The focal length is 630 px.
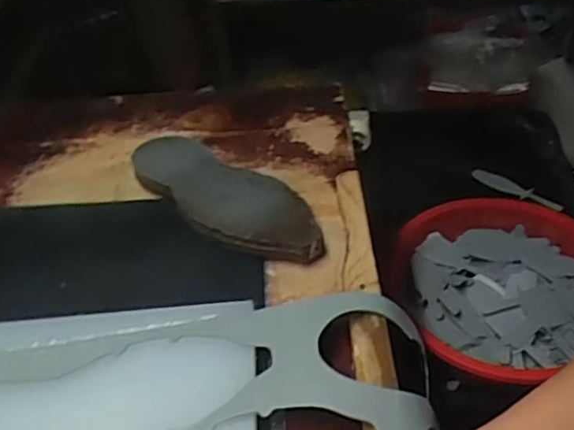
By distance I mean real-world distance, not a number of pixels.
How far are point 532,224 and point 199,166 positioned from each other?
69.2 centimetres

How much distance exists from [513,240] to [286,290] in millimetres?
645

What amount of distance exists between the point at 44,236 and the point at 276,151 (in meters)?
0.273

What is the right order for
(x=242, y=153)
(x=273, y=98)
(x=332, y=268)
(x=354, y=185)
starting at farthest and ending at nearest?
(x=273, y=98)
(x=242, y=153)
(x=354, y=185)
(x=332, y=268)

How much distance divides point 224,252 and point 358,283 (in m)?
0.137

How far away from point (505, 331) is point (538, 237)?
0.259 metres

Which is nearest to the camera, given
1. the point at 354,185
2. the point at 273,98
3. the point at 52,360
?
the point at 52,360

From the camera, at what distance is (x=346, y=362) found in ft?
1.783

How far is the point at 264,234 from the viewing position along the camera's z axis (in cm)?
61.9

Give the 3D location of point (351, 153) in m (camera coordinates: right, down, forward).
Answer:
(0.081, -0.075, 0.779)

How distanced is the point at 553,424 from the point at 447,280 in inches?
27.30

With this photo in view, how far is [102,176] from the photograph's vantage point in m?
0.763

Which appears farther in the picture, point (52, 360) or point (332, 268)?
point (332, 268)

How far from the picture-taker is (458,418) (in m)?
0.856

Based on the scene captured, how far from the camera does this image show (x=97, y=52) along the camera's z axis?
116.3 centimetres

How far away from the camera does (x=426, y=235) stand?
111.3 centimetres

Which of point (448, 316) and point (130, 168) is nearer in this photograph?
point (130, 168)

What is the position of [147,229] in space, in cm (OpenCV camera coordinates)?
(-14.1, 1.6, 66.4)

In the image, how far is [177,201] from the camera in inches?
26.72

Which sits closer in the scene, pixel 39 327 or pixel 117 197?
pixel 39 327

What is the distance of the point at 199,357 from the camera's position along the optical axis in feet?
1.725

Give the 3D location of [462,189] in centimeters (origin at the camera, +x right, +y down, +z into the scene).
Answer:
(40.8, -6.0, 143.0)

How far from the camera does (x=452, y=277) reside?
1004 mm
